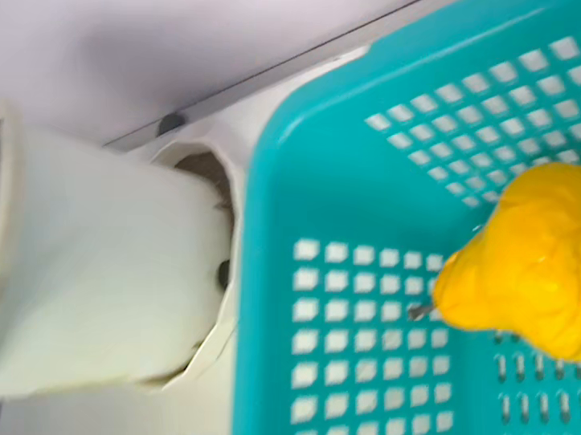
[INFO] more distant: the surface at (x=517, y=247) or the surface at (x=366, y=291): surface at (x=366, y=291)
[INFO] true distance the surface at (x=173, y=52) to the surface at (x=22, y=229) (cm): 18
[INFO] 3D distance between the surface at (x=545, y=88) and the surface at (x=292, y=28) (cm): 24
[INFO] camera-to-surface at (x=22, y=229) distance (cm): 30
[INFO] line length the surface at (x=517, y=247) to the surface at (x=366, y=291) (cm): 8
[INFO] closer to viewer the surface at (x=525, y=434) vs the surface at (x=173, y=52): surface at (x=525, y=434)
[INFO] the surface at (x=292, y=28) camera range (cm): 38
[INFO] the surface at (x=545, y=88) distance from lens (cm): 16
